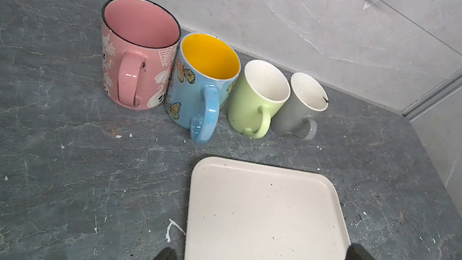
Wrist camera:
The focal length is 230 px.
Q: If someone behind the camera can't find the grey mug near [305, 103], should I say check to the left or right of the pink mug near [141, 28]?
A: Right
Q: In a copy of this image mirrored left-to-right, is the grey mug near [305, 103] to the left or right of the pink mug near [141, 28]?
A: Left
